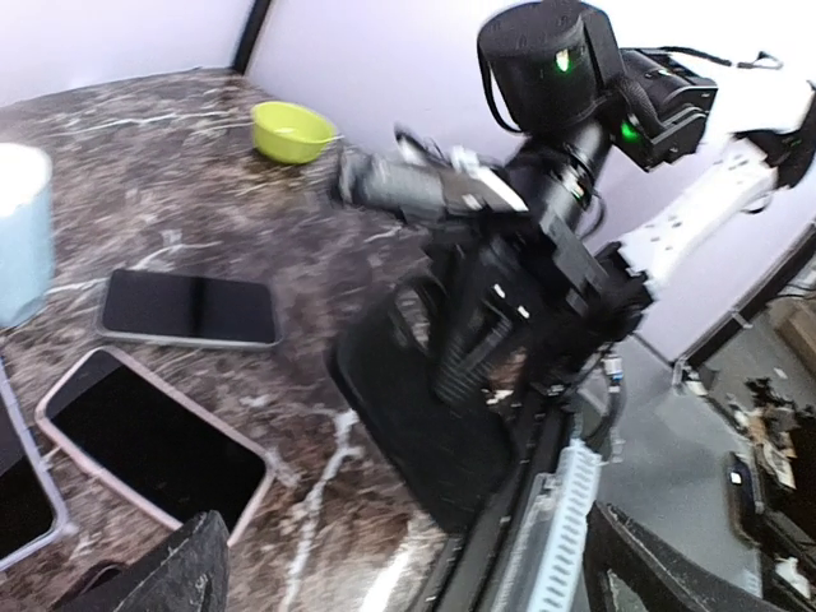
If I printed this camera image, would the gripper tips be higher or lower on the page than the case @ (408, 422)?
lower
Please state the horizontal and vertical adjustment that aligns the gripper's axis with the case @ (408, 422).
0.3 centimetres to the right, 5.6 centimetres down
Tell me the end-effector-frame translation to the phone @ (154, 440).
15.3 centimetres to the left, 8.3 centimetres down, 11.7 centimetres forward
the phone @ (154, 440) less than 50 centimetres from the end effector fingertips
yes
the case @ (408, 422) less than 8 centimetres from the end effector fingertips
no
